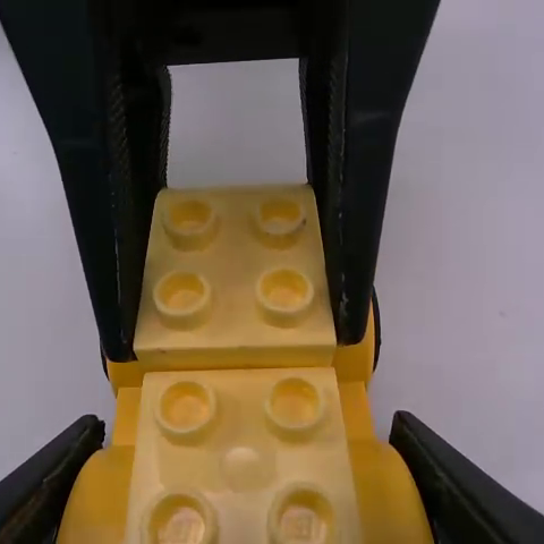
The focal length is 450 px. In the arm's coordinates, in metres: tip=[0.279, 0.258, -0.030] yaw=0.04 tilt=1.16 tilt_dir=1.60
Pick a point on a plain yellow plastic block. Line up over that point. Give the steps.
Plain yellow plastic block: pixel (235, 297)
Spot straight below the gripper: (248, 440)
Offset right in the picture ≈ -0.003 m
Offset up in the picture ≈ 0.011 m
Picture right, in the arm's axes = (cos(yaw), sin(yaw)) = (cos(0.04), sin(0.04)) = (0.999, 0.040)
Picture up, in the arm's axes = (-sin(yaw), cos(yaw)) = (-0.040, 0.999)
Move = offset right × picture right + offset up × picture up = -0.003 × (0.999, 0.040) + 0.011 × (-0.040, 0.999) = (-0.003, 0.011) m
Goal = tip + move = (0.279, 0.258) + (-0.003, 0.011) = (0.276, 0.269) m
Distance to move = √((-0.003)² + 0.011²) = 0.011 m
Lined up before the move (within 0.02 m)? 0.011 < 0.02, so yes
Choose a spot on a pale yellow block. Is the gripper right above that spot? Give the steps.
Pale yellow block: pixel (229, 441)
Spot straight below the gripper: (248, 440)
Offset right in the picture ≈ -0.004 m
Offset up in the picture ≈ -0.013 m
Picture right, in the arm's axes = (cos(yaw), sin(yaw)) = (cos(0.04), sin(0.04)) = (0.999, 0.040)
Picture up, in the arm's axes = (-sin(yaw), cos(yaw)) = (-0.040, 0.999)
Move = offset right × picture right + offset up × picture up = -0.004 × (0.999, 0.040) + (-0.013) × (-0.040, 0.999) = (-0.003, -0.013) m
Goal = tip + move = (0.279, 0.258) + (-0.003, -0.013) = (0.276, 0.245) m
Distance to move = √((-0.003)² + (-0.013)²) = 0.013 m
Lined up (within 0.02 m)? 0.013 < 0.02, so yes
